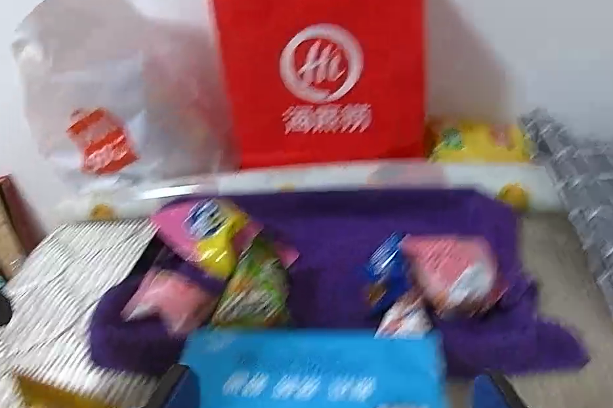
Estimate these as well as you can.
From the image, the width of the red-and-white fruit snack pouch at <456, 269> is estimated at 2.4 in.
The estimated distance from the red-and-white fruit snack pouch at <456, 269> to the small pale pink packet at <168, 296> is 8.9 in.
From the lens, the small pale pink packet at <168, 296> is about 12.2 in away.
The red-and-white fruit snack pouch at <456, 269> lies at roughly 11.0 in from the camera.
